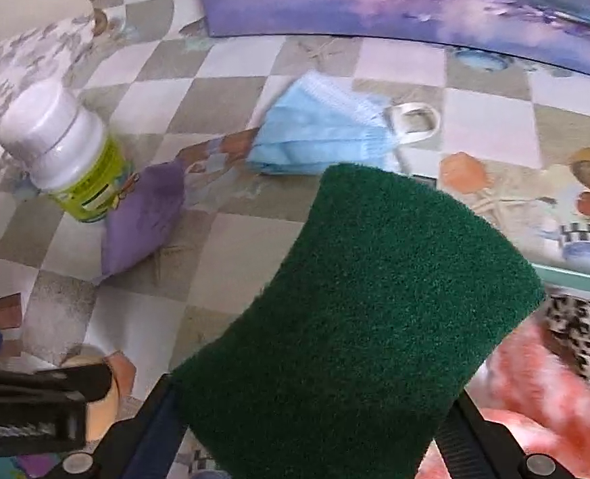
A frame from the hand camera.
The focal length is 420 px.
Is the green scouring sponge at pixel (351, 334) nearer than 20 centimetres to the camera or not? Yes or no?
Yes.
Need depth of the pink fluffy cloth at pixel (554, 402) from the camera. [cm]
14.3 centimetres.
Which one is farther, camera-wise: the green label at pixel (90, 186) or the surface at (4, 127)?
The green label at pixel (90, 186).
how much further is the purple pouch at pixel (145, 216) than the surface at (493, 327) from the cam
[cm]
13.5 centimetres.
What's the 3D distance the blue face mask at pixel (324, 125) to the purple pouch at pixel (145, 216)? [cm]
11.7 centimetres.
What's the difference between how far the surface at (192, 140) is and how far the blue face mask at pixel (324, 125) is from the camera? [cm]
5.2 centimetres.
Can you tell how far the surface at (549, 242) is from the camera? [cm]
20.8 centimetres.
